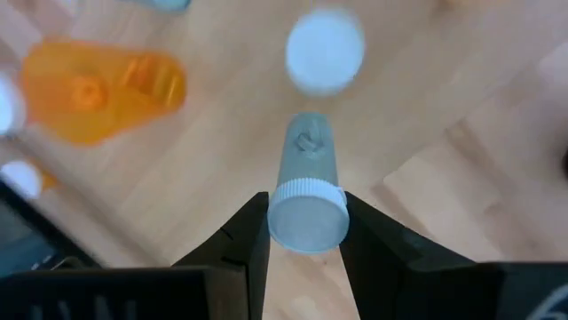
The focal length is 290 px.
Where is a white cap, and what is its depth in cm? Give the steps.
Pixel: (308, 214)
Edge pixels: (308, 178), (308, 253)
Span in the image = 253 - 178 = 75 px
Actual span: about 2.5 cm
Distance = focal length * actual span / span in the image = 290 * 2.5 / 75 = 9.7 cm
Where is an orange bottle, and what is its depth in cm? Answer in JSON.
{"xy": [99, 88], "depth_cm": 11.6}
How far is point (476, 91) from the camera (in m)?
0.15
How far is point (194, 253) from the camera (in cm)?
6.2
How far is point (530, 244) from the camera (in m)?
0.32
